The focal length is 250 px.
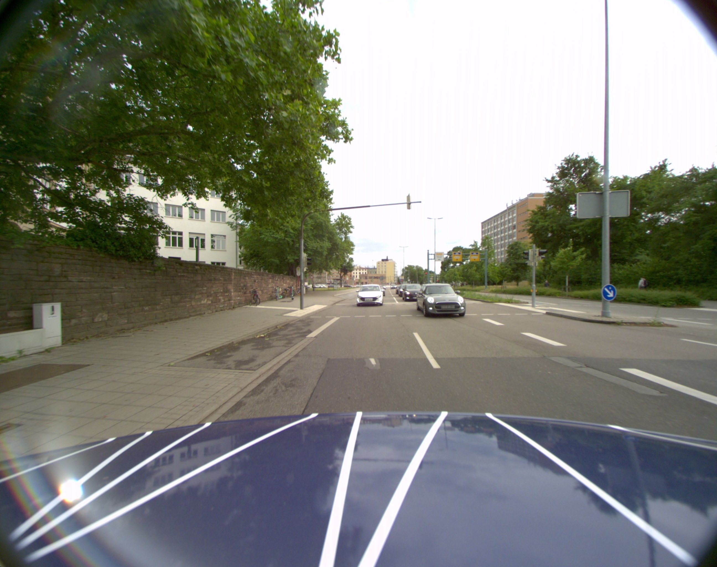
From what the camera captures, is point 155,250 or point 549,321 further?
point 549,321

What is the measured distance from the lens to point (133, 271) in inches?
303

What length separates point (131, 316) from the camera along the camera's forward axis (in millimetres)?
7678

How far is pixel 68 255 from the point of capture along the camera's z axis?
5967 mm

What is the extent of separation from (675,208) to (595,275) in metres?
12.3

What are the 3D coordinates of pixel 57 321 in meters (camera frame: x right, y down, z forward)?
(-6.62, 0.78, 5.51)

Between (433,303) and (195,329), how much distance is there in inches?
358

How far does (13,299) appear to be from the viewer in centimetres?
503

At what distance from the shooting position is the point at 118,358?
534 centimetres

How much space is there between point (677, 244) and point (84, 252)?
125 ft

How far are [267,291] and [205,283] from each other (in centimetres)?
843

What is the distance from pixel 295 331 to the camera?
906 centimetres

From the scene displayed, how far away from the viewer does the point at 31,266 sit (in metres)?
5.28

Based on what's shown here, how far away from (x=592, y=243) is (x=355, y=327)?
38.6 m

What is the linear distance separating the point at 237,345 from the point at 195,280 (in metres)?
5.68

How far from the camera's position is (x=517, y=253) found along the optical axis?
57.4 m

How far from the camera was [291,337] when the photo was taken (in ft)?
26.3

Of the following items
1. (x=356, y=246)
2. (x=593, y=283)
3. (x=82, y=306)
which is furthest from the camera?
(x=356, y=246)

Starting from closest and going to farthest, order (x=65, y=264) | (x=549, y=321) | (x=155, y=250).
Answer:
(x=65, y=264) < (x=155, y=250) < (x=549, y=321)

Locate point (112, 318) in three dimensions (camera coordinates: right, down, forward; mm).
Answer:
(-6924, 897, 7033)

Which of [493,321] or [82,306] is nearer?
[82,306]

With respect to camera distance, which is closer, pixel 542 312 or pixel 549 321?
pixel 549 321

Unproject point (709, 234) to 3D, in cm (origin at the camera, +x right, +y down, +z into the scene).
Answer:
(2615, -383, 1885)
